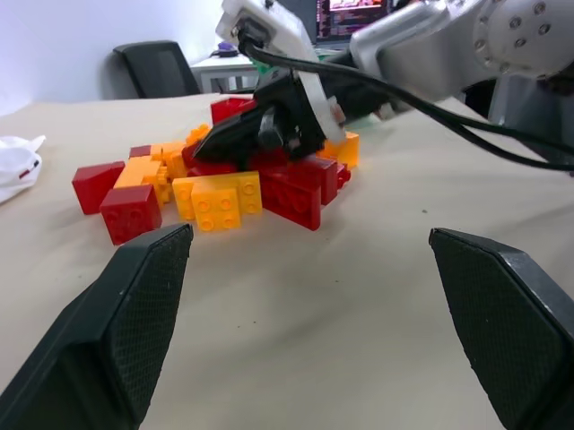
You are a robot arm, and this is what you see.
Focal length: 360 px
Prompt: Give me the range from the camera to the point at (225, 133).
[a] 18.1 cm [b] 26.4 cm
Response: b

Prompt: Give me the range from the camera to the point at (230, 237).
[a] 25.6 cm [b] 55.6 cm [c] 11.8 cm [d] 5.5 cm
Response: a

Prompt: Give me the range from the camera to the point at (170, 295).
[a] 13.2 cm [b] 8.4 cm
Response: b

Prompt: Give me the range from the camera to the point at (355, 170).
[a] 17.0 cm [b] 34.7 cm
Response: b

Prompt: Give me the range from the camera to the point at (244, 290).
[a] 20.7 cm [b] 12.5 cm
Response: a

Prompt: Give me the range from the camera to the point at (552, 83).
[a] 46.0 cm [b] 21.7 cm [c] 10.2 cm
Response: b

